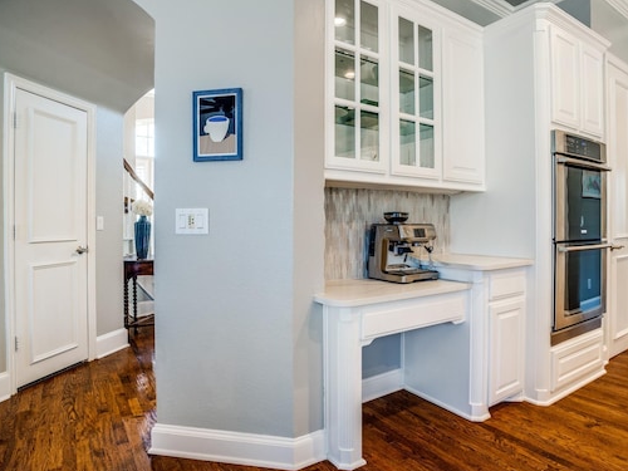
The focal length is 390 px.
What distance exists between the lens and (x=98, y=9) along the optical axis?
6.76 feet

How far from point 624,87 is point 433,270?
2.41 meters

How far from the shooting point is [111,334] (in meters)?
3.41

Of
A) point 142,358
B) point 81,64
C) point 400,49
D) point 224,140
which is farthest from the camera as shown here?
point 142,358

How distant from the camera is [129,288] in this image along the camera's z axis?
443cm

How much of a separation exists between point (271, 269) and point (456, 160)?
141cm

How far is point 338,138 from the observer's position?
1.98 m

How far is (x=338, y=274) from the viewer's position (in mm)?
2328

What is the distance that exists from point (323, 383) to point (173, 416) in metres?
0.72

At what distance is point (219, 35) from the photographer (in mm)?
1767

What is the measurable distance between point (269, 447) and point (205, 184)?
1211 millimetres

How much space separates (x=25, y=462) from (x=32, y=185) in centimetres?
169

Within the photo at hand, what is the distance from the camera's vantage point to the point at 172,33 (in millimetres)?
1816

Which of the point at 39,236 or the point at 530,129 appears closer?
the point at 530,129

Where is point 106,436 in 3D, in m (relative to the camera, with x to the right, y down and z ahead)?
(-1.05, 1.02, 2.08)

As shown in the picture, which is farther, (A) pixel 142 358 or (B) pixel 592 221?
(A) pixel 142 358

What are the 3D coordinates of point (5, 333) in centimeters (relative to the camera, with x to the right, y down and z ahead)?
(-191, 61, 257)

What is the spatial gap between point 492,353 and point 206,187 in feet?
5.73

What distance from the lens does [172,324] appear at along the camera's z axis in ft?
6.14

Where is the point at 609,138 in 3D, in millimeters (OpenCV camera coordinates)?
(2194, -716, 2743)

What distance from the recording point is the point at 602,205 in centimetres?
260

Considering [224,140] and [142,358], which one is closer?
[224,140]

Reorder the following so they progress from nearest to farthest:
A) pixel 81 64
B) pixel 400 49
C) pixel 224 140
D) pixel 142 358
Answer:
pixel 224 140, pixel 400 49, pixel 81 64, pixel 142 358
